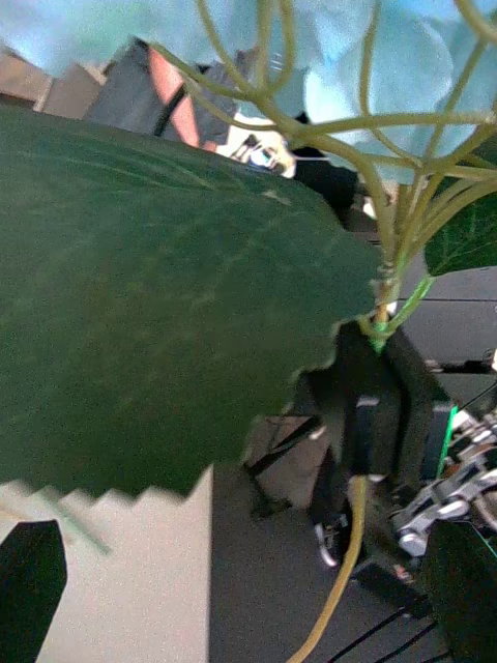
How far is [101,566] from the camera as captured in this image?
42.4 cm

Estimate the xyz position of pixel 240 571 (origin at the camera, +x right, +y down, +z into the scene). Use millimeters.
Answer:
(-23, 996, 1673)

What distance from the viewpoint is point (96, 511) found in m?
0.467

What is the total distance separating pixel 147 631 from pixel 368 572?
2.143 metres

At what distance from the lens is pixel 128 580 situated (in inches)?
17.09

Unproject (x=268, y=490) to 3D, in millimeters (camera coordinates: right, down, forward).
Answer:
(125, 883, 2252)

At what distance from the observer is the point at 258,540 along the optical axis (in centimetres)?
188.6

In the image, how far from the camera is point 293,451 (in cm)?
285.3

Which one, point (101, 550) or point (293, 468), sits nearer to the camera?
point (101, 550)

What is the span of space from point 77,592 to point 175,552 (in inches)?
5.64

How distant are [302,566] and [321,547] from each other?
0.900 feet

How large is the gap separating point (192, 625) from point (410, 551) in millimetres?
2391

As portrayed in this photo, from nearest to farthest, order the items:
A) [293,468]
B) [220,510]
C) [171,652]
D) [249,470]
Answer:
1. [171,652]
2. [220,510]
3. [249,470]
4. [293,468]

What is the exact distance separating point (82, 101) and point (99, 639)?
1992 millimetres

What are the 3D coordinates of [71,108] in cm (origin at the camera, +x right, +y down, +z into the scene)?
(-77.1, -99.1, 177.9)

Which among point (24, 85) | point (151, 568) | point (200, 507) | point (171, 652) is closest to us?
point (171, 652)

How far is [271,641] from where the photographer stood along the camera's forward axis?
152.9 cm

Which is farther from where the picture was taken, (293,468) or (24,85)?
(24,85)

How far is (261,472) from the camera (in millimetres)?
2316

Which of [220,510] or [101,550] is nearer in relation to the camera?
[101,550]

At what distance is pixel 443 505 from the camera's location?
232.9 cm

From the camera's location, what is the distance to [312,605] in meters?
1.825

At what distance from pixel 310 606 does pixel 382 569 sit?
55.4cm
